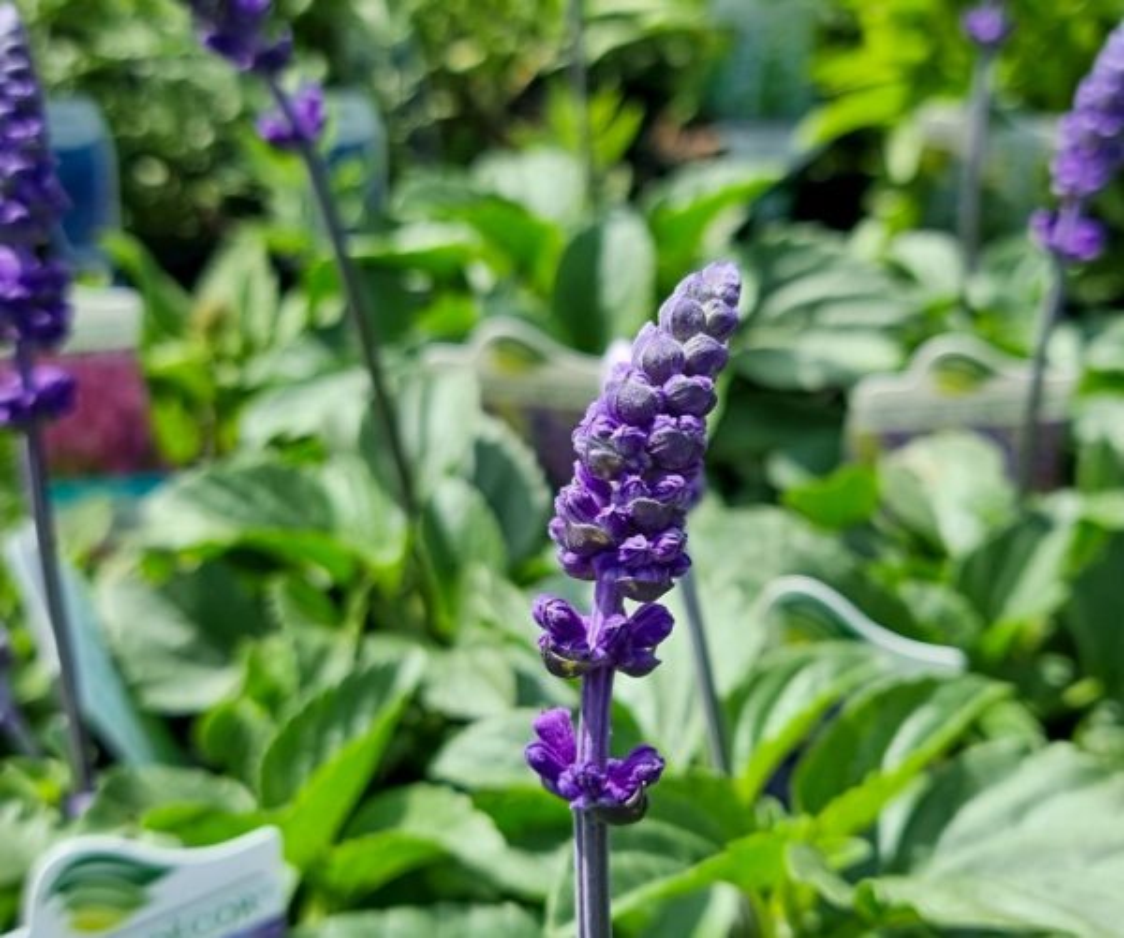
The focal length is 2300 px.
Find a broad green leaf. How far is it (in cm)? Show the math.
Pixel: (250, 515)
Edges: (145, 504), (353, 545)
Apparent span = √((353 - 145)² + (545 - 504)²) = 212 px
Real span ≈ 5.4 cm
Depth = focal length × real span / apparent span = 2300 × 5.4 / 212 = 58.6 cm
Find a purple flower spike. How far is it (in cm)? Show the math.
Pixel: (628, 551)
Edges: (583, 899), (690, 276)
Apparent span = √((690 - 583)² + (899 - 276)²) = 632 px
Real span ≈ 9.0 cm
Depth = focal length × real span / apparent span = 2300 × 9.0 / 632 = 32.8 cm
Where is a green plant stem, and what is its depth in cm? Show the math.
Pixel: (353, 302)
Edges: (270, 77), (416, 519)
Apparent span = √((416 - 270)² + (519 - 77)²) = 465 px
Real span ≈ 10.7 cm
Depth = focal length × real span / apparent span = 2300 × 10.7 / 465 = 52.9 cm
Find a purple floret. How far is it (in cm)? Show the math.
Pixel: (587, 776)
Edges: (531, 744), (645, 792)
Apparent span = √((645 - 531)² + (792 - 744)²) = 124 px
Real span ≈ 1.8 cm
Depth = focal length × real span / apparent span = 2300 × 1.8 / 124 = 33.4 cm
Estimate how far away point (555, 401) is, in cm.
62.2
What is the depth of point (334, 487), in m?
0.59
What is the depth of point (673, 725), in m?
0.50
